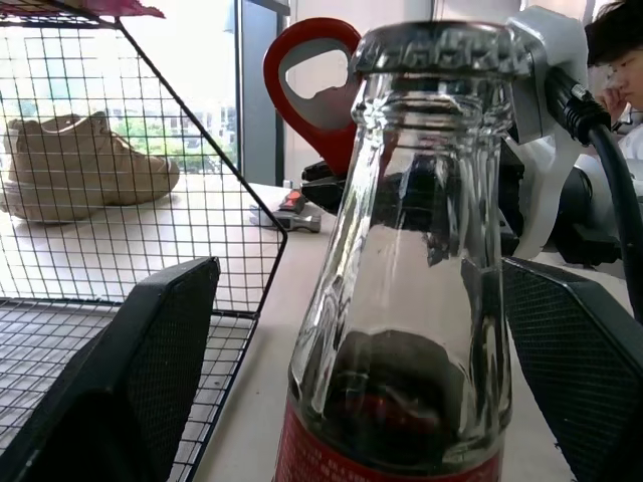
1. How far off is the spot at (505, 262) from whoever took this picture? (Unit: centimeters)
9.4 centimeters.
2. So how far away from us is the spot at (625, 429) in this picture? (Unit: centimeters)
6.0 centimeters.
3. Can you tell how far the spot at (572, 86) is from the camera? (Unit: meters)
0.131 meters.
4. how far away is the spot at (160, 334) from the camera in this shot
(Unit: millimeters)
65 millimeters.
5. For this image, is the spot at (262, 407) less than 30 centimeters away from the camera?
Yes.
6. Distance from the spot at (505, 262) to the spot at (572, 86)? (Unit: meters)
0.079 meters.
